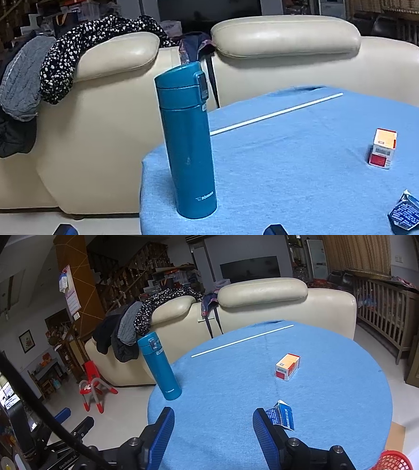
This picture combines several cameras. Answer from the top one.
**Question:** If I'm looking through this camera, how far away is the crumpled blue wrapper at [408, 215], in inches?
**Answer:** about 11.9 inches

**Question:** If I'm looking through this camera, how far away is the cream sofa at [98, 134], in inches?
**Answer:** about 41.7 inches

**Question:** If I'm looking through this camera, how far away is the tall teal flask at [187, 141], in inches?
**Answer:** about 15.0 inches

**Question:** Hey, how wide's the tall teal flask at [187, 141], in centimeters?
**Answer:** about 6.2 centimeters

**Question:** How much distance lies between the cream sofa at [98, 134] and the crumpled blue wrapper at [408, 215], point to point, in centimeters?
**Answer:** about 97.8 centimeters

